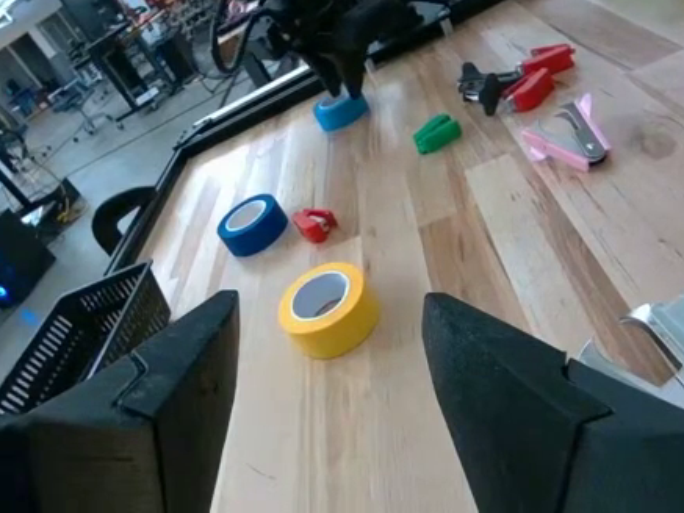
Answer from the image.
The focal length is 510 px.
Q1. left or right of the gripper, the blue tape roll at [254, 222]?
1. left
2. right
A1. 1. left

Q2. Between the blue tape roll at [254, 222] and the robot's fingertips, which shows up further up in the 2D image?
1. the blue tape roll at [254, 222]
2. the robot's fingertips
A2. 1. the blue tape roll at [254, 222]

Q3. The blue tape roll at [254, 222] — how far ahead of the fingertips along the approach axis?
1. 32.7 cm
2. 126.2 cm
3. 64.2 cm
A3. 1. 32.7 cm

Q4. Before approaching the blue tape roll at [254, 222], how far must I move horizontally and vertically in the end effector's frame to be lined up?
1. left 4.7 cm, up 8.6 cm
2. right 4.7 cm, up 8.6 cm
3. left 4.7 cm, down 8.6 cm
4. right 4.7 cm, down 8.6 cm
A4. 3. left 4.7 cm, down 8.6 cm

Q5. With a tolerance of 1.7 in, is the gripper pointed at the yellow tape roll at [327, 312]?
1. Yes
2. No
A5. 2. No

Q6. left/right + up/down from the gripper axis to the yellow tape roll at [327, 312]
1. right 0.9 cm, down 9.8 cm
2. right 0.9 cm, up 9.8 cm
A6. 1. right 0.9 cm, down 9.8 cm

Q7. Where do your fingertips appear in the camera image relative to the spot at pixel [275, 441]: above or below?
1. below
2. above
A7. 2. above

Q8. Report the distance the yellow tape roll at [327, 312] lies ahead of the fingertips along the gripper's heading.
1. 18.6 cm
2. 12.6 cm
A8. 1. 18.6 cm

